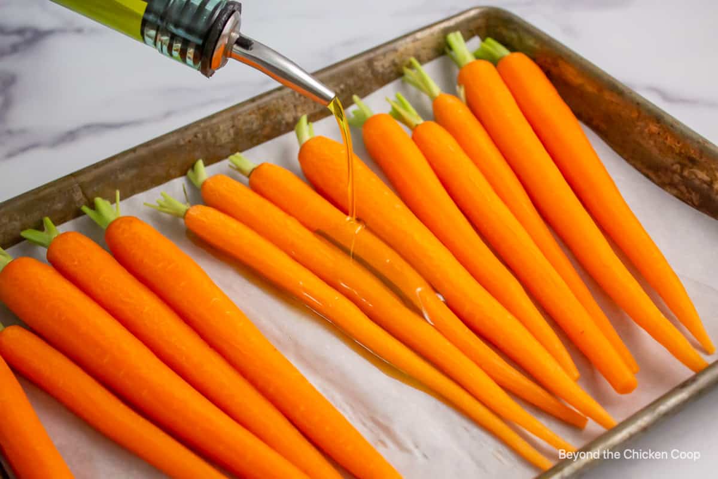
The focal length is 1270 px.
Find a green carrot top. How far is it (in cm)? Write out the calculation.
Pixel: (170, 206)
Edges: (144, 203), (188, 209)
Size in pixels = √((188 - 144)² + (209 - 203)²) = 44 px
Real size ≈ 1.8 cm
Depth = focal length · real size / size in pixels = 1270 · 1.8 / 44 = 52.0 cm
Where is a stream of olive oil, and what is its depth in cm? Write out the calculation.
Pixel: (350, 165)
Edges: (337, 96), (353, 255)
Size in pixels = √((353 - 337)² + (255 - 96)²) = 160 px
Real size ≈ 6.3 cm
Depth = focal length · real size / size in pixels = 1270 · 6.3 / 160 = 50.0 cm
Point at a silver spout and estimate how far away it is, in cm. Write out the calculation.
Pixel: (280, 69)
Edges: (234, 42), (332, 99)
Size in pixels = √((332 - 234)² + (99 - 42)²) = 113 px
Real size ≈ 3.8 cm
Depth = focal length · real size / size in pixels = 1270 · 3.8 / 113 = 42.7 cm
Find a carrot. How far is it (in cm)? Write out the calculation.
Pixel: (334, 312)
Edges: (162, 197), (547, 461)
Size in pixels = √((547 - 162)² + (461 - 197)²) = 467 px
Real size ≈ 18.1 cm
Depth = focal length · real size / size in pixels = 1270 · 18.1 / 467 = 49.2 cm
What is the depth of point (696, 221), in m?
0.53
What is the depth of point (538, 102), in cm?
55.3
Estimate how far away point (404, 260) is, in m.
0.51
